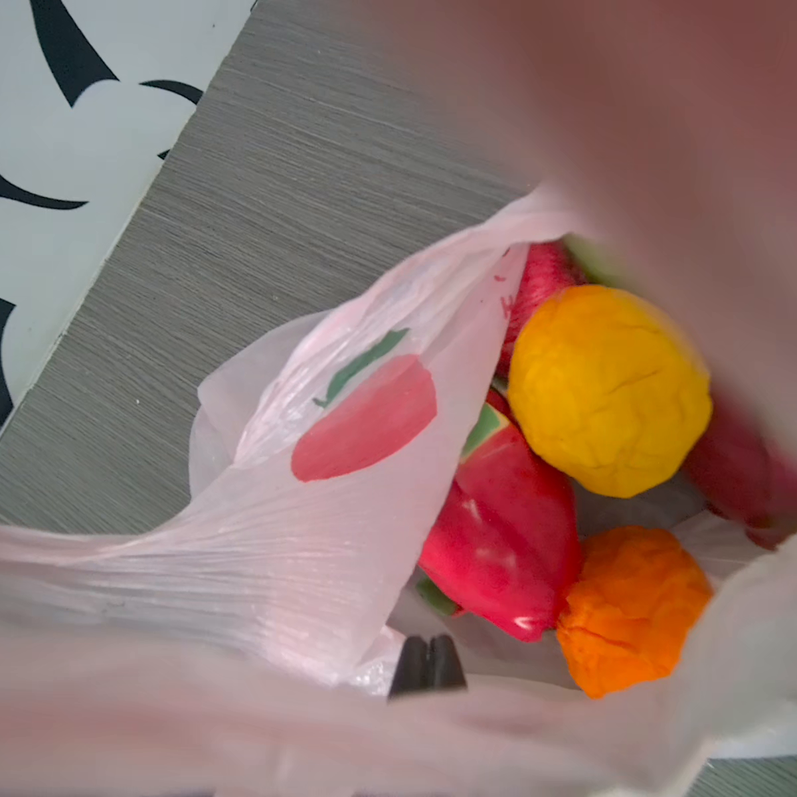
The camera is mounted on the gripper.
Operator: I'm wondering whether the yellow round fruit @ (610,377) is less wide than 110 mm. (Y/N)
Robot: Y
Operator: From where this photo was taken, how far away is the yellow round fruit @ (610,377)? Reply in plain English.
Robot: About 140 mm from the camera.
